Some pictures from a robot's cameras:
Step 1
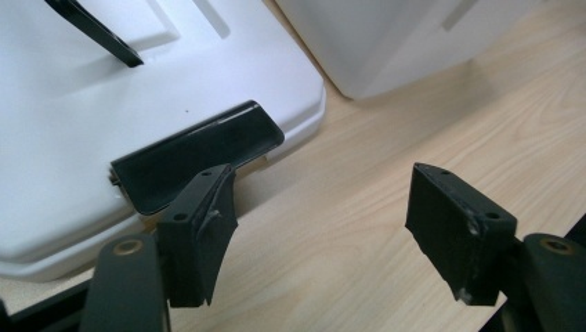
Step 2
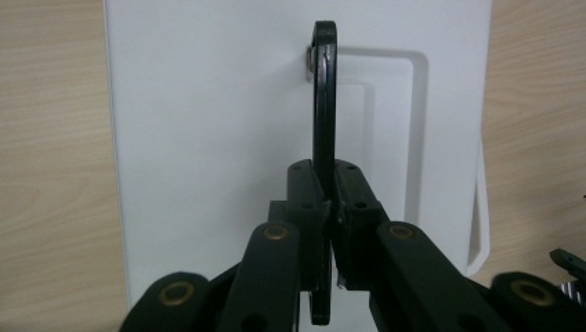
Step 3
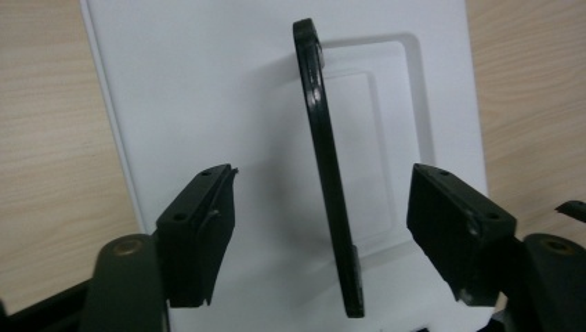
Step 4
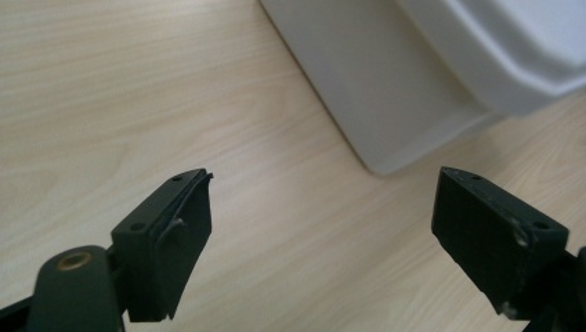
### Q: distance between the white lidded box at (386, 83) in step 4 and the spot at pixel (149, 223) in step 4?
16.0 cm

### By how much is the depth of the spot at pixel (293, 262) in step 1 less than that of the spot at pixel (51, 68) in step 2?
11.6 cm

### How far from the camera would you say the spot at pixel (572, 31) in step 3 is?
36.5 cm

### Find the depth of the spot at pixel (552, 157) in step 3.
37.6 cm

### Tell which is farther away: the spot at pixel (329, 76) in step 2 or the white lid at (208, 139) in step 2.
the white lid at (208, 139) in step 2

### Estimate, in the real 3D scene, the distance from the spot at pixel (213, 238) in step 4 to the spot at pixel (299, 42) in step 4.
16.5 cm

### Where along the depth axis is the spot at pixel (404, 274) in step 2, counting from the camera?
5.9 cm

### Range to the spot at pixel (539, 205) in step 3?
37.8 cm

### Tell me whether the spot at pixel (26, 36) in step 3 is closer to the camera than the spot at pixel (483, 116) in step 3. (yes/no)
yes

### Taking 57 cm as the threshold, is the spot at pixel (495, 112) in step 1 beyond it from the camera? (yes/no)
no

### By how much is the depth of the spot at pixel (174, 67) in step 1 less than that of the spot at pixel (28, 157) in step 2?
12.1 cm

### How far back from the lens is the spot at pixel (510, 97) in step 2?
35.4 cm

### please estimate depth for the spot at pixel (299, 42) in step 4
24.2 cm

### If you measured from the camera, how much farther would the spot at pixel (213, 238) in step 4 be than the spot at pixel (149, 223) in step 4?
12.0 cm

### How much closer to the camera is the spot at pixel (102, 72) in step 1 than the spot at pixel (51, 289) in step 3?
9.8 cm

